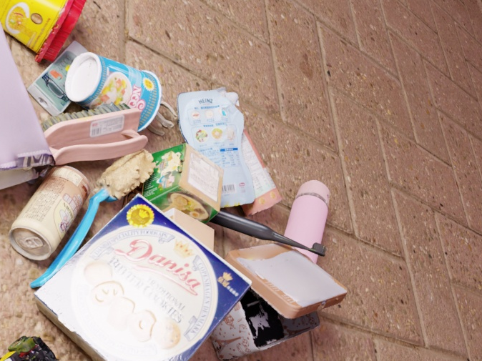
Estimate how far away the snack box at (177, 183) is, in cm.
94.0
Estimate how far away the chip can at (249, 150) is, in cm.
110.5
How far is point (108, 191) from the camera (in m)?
0.820
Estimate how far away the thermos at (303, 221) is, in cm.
118.3
